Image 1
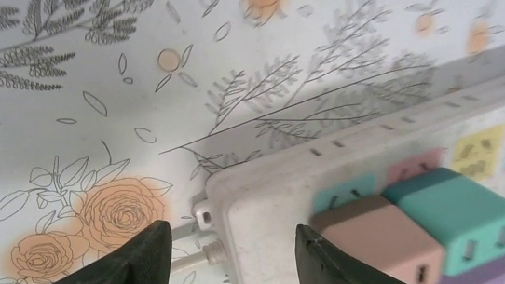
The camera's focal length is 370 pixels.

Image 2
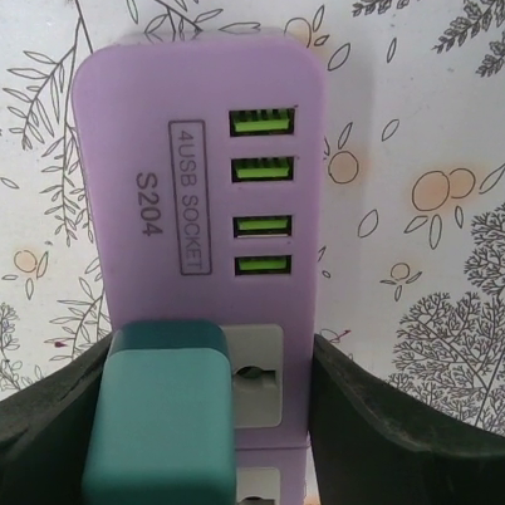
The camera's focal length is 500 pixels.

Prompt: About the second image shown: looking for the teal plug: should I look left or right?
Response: Left.

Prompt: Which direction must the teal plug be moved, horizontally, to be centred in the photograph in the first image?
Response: Left.

